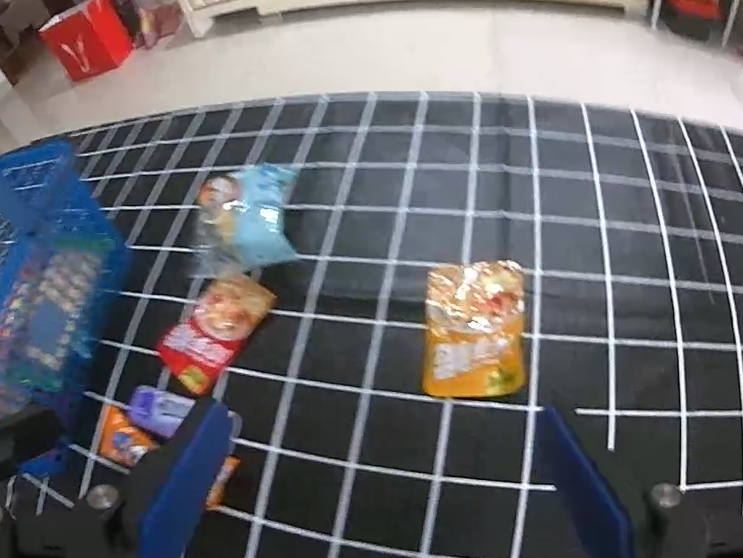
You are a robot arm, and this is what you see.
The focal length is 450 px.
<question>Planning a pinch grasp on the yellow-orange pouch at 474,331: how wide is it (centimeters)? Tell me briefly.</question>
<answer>Something like 6.3 cm.</answer>
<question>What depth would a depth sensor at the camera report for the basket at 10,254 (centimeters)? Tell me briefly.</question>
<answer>That's 21.4 cm.</answer>
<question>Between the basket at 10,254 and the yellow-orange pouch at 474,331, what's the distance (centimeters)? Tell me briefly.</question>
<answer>approx 31.1 cm</answer>
